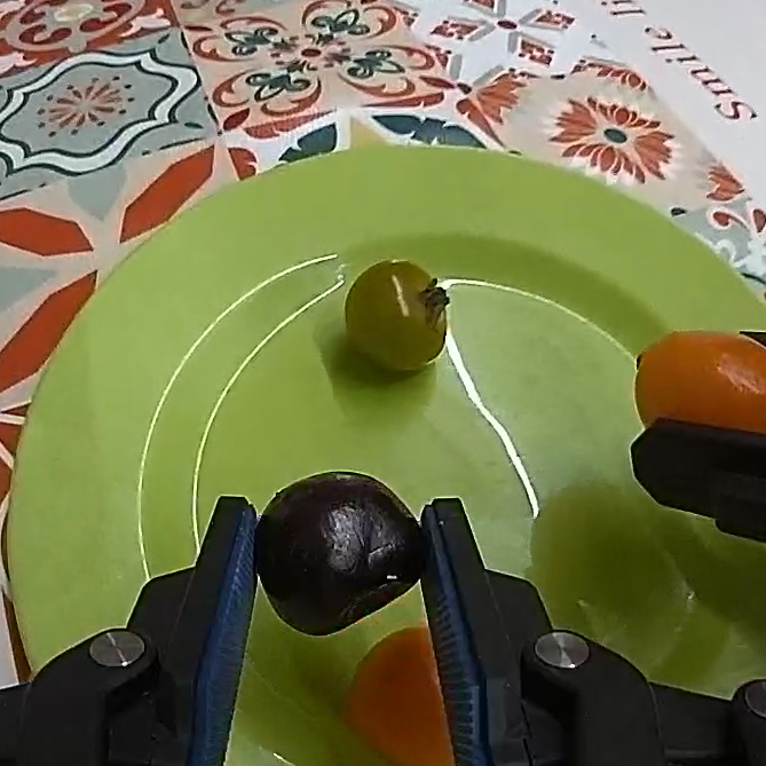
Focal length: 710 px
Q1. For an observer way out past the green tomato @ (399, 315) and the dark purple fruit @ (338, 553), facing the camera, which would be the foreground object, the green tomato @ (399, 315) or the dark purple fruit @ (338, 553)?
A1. the green tomato

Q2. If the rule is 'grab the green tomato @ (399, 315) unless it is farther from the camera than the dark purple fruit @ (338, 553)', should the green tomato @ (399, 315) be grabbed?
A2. no

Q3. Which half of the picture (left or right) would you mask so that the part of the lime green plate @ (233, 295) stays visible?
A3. right

